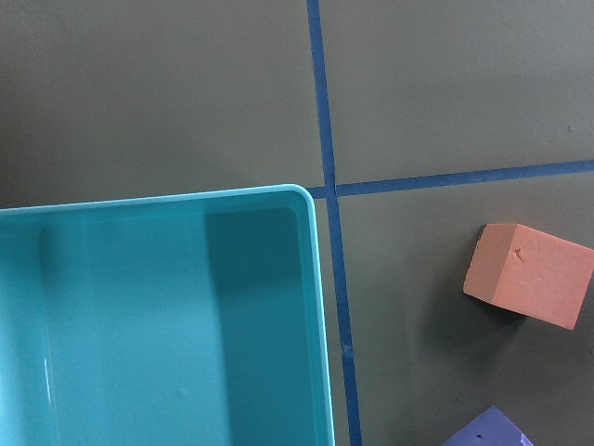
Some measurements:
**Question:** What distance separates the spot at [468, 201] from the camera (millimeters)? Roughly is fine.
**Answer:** approximately 365 mm

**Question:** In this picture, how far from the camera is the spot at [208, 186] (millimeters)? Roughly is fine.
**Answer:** approximately 364 mm

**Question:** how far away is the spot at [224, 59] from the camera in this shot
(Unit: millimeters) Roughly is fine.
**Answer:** approximately 363 mm

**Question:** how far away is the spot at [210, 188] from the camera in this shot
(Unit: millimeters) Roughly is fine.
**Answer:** approximately 364 mm

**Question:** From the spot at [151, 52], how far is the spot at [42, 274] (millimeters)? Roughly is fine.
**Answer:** approximately 208 mm

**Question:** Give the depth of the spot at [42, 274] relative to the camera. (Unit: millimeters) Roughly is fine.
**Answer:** approximately 362 mm

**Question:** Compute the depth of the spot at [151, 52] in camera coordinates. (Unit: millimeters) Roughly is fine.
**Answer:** approximately 363 mm

